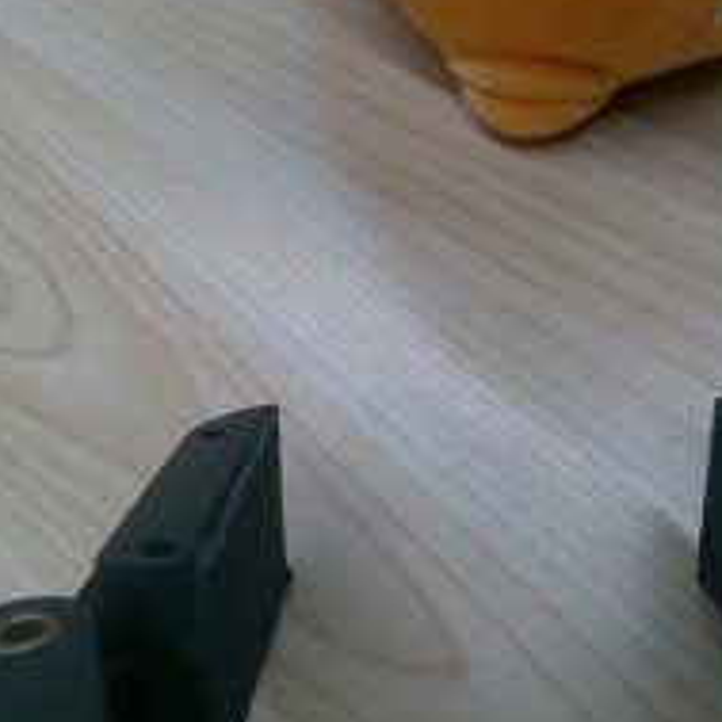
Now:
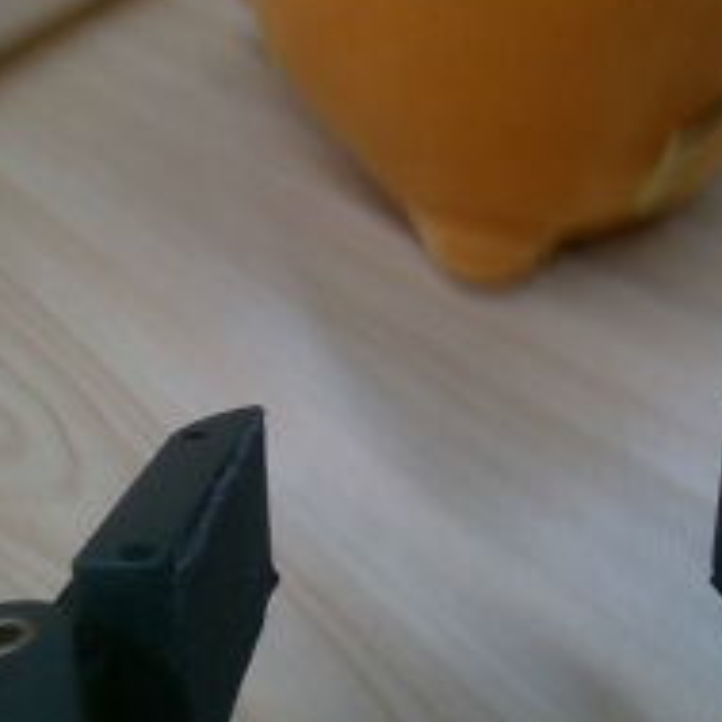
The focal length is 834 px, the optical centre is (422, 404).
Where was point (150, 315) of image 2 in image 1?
[155, 167]
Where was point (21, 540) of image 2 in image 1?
[7, 400]
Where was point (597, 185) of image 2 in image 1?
[665, 5]
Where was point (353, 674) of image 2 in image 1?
[377, 547]
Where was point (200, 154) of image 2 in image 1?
[212, 4]
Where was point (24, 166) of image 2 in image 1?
[19, 14]
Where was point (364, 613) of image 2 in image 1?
[390, 482]
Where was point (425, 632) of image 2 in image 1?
[460, 504]
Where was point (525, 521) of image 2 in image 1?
[573, 388]
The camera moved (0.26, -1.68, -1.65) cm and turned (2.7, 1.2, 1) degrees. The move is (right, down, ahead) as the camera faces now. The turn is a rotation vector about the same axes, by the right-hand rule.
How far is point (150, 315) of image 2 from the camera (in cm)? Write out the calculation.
Match in image 1: (155, 167)
Lens distortion: small
Without the rotation = (155, 167) rotated by (-2.7, -1.2, -1) degrees = (135, 212)
Shift in y = 212 - 315 = -103 px
Pixels from centre = 212 - 404 = -192 px
Depth = (focal length * move down - pixels from centre * move ahead) / shift = (834 * (-1.68) - (-192) * (-1.65)) / (-103) = (-1401.12 - 316.8) / (-103) = -1717.92 / (-103) = 16.7 cm
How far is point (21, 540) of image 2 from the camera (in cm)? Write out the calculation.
Match in image 1: (7, 400)
Lens distortion: small
Without the rotation = (7, 400) rotated by (-2.7, -1.2, -1) degrees = (-15, 447)
Shift in y = 447 - 540 = -93 px
Pixels from centre = 447 - 404 = 43 px
Depth = (focal length * move down - pixels from centre * move ahead) / shift = (834 * (-1.68) - 43 * (-1.65)) / (-93) = (-1401.12 - (-70.95)) / (-93) = -1330.17 / (-93) = 14.3 cm
